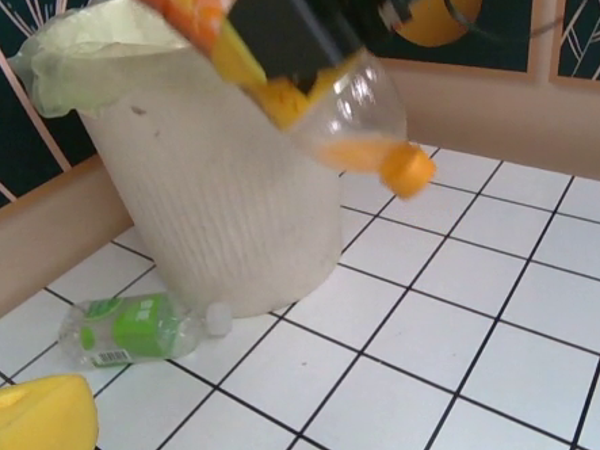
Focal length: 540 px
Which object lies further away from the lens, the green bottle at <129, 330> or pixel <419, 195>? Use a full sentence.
Of the pair the green bottle at <129, 330> and pixel <419, 195>, the one farther out is pixel <419, 195>.
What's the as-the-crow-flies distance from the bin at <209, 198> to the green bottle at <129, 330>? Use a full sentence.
The distance of the bin at <209, 198> from the green bottle at <129, 330> is about 15.5 cm.
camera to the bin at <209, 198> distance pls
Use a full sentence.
From the lens, the bin at <209, 198> is about 48.3 cm away.
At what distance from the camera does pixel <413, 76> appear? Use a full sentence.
Measured from the camera, pixel <413, 76> is 83.8 cm away.
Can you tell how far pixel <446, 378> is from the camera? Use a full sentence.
Seen from the camera, pixel <446, 378> lies at a depth of 48.2 cm.
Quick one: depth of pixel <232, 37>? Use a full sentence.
From where the picture was taken, pixel <232, 37> is about 25.1 cm away.
